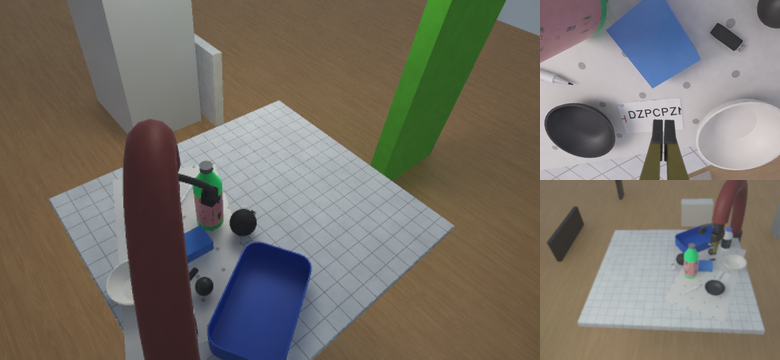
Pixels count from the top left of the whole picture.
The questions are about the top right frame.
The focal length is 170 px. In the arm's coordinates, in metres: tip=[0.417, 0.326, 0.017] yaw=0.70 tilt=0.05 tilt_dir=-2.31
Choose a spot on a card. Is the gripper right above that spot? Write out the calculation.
Card: at (649, 111)
Where the gripper would land: (666, 78)
Gap right in the picture ≈ -0.023 m
Gap up in the picture ≈ -0.064 m
Picture right, in the arm's axes = (cos(yaw), sin(yaw)) = (cos(0.70), sin(0.70)) = (0.765, 0.644)
Picture up, in the arm's axes = (-sin(yaw), cos(yaw)) = (-0.644, 0.765)
Move = gap right × picture right + gap up × picture up = -0.023 × (0.765, 0.644) + (-0.064) × (-0.644, 0.765) = (0.024, -0.064) m
New position = tip + move = (0.417, 0.326) + (0.024, -0.064) = (0.441, 0.262) m
Distance to move = √(0.024² + (-0.064)²) = 0.068 m
Lined up (within 0.02 m)? 0.068 ≥ 0.02, so no
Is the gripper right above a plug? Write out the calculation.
Plug: at (727, 38)
Where the gripper would land: (666, 78)
Gap right in the picture ≈ 0.061 m
Gap up in the picture ≈ 0.039 m
Picture right, in the arm's axes = (cos(yaw), sin(yaw)) = (cos(0.70), sin(0.70)) = (0.765, 0.644)
Picture up, in the arm's axes = (-sin(yaw), cos(yaw)) = (-0.644, 0.765)
Move = gap right × picture right + gap up × picture up = 0.061 × (0.765, 0.644) + 0.039 × (-0.644, 0.765) = (0.022, 0.069) m
New position = tip + move = (0.417, 0.326) + (0.022, 0.069) = (0.439, 0.395) m
Distance to move = √(0.022² + 0.069²) = 0.072 m
Lined up (within 0.02 m)? 0.072 ≥ 0.02, so no
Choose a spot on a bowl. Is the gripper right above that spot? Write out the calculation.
Bowl: at (739, 134)
Where the gripper would land: (666, 78)
Gap right in the picture ≈ 0.106 m
Gap up in the picture ≈ -0.095 m
Picture right, in the arm's axes = (cos(yaw), sin(yaw)) = (cos(0.70), sin(0.70)) = (0.765, 0.644)
Picture up, in the arm's axes = (-sin(yaw), cos(yaw)) = (-0.644, 0.765)
Move = gap right × picture right + gap up × picture up = 0.106 × (0.765, 0.644) + (-0.095) × (-0.644, 0.765) = (0.142, -0.004) m
New position = tip + move = (0.417, 0.326) + (0.142, -0.004) = (0.559, 0.322) m
Distance to move = √(0.142² + (-0.004)²) = 0.142 m
Lined up (within 0.02 m)? 0.142 ≥ 0.02, so no
